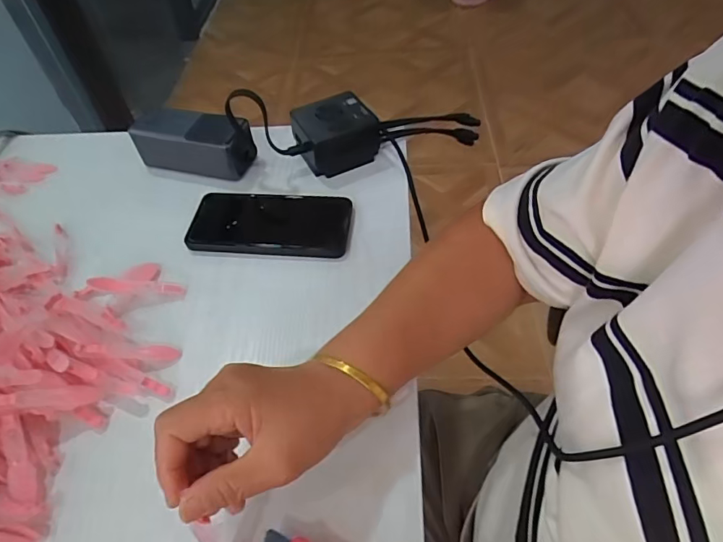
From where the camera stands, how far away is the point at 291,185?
0.52 metres

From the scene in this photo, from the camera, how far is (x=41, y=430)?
339 mm

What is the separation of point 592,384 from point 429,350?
101 millimetres

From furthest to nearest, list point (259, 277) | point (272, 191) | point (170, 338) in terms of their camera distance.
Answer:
1. point (272, 191)
2. point (259, 277)
3. point (170, 338)

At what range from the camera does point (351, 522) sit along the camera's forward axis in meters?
0.30

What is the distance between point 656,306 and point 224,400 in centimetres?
22.2

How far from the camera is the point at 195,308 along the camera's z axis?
1.376 ft

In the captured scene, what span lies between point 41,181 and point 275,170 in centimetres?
27.9

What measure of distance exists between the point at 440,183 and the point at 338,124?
4.458ft

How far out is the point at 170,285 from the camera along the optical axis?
1.373 ft

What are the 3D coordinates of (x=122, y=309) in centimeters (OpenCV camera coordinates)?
(-21.5, 3.5, 41.4)

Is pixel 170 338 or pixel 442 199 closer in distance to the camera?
pixel 170 338

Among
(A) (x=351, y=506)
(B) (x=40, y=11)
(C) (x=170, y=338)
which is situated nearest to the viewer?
(A) (x=351, y=506)

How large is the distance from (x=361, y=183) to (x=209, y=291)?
0.20m

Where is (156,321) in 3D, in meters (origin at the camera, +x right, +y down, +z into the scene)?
(-0.183, 0.045, 0.412)

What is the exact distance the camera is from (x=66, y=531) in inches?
12.04

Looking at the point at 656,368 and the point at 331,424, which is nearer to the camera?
the point at 656,368

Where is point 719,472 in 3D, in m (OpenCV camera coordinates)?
(0.157, 0.089, 0.214)

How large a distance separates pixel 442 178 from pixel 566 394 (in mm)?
1572

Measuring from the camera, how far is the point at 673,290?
0.23 meters

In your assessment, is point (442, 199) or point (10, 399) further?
point (442, 199)

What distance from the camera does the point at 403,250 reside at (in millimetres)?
447

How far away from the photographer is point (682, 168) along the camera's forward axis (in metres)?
0.23
